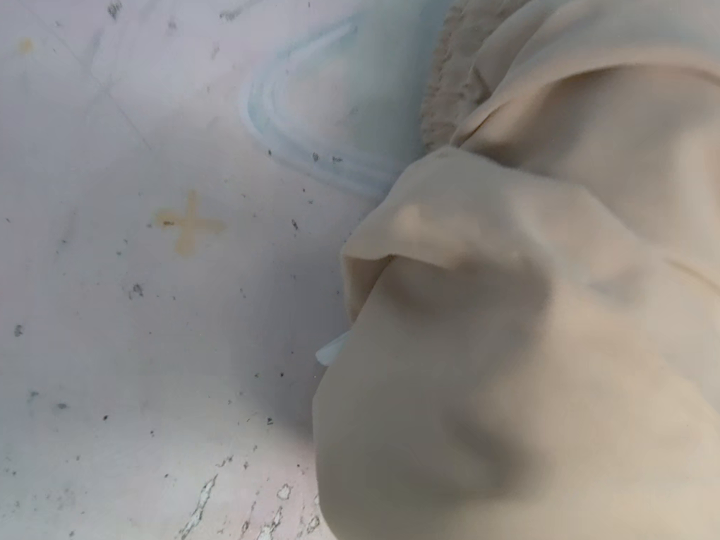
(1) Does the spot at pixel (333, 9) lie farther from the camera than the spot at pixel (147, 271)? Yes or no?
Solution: Yes.
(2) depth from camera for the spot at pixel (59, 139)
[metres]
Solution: ~0.192 meters.
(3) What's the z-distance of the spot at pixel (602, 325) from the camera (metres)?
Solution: ~0.102 meters.
